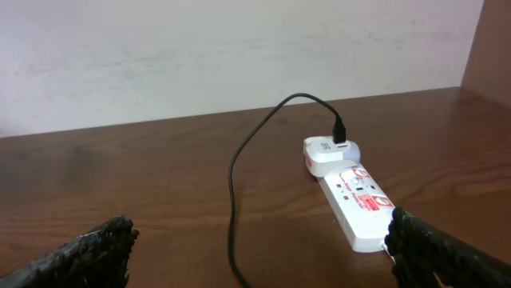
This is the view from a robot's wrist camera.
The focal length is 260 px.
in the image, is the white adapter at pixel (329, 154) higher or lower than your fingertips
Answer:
Higher
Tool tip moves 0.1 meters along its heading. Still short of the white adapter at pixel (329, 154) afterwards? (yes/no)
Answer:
Yes
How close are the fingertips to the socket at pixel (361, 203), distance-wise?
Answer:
0.235 meters
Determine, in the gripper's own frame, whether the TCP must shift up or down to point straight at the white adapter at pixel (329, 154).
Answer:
Down
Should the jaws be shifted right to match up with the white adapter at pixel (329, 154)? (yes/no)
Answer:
Yes
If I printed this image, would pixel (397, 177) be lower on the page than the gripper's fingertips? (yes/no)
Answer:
No
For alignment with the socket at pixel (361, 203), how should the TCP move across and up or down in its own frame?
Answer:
Right: 0.121 meters / down: 0.113 meters
